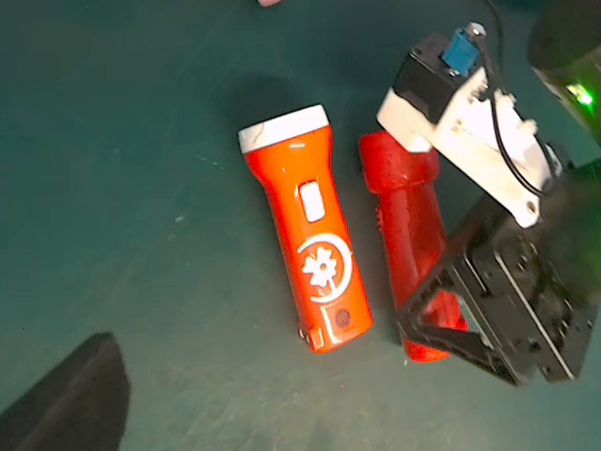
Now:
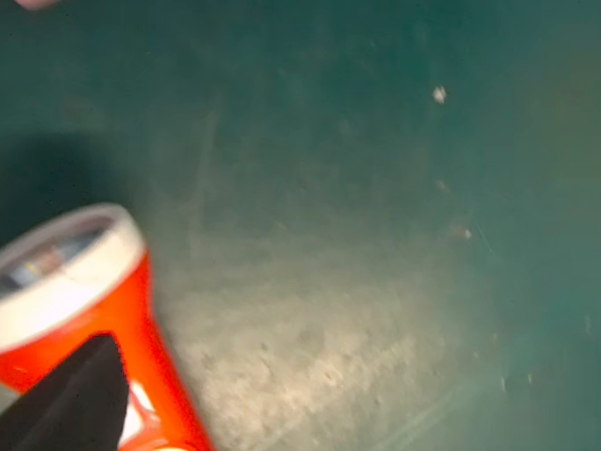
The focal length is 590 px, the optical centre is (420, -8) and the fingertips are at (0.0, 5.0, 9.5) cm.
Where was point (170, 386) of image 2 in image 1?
[334, 204]
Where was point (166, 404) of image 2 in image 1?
[333, 211]
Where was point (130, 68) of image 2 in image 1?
[306, 46]
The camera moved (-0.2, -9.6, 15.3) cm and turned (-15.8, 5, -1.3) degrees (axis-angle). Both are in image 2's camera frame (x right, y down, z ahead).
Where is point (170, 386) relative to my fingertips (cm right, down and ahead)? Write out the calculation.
In image 1: (334, 204)
Lens distortion: small
With the camera's turn undone = (334, 204) rotated by (15.8, -5, 1.3) degrees = (284, 32)
Disparity in y = 32 - 386 = -354 px
Pixels from centre = 32 - (-8) = 40 px
Depth = (focal length * move down - pixels from centre * move ahead) / disparity = (590 * (-9.6) - 40 * 15.3) / (-354) = (-5664 - 612) / (-354) = -6276 / (-354) = 17.7 cm
Right of the camera ~ -7.5 cm
Down from the camera ~ 11.0 cm
Offset = (right, down, depth) - fingertips = (-7.5, 11.0, 17.7) - (0.0, 5.0, 9.5) = (-7.5, 6.0, 8.2) cm
Between the fingers? no
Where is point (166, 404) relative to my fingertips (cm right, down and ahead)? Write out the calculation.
In image 1: (333, 211)
Lens distortion: small
With the camera's turn undone = (333, 211) rotated by (15.8, -5, 1.3) degrees = (283, 39)
Disparity in y = 39 - 404 = -365 px
Pixels from centre = 39 - (-8) = 47 px
Depth = (focal length * move down - pixels from centre * move ahead) / disparity = (590 * (-9.6) - 47 * 15.3) / (-365) = (-5664 - 719.1) / (-365) = -6383.1 / (-365) = 17.5 cm
Right of the camera ~ -7.5 cm
Down from the camera ~ 11.4 cm
Offset = (right, down, depth) - fingertips = (-7.5, 11.4, 17.5) - (0.0, 5.0, 9.5) = (-7.5, 6.4, 8.0) cm
Between the fingers? no
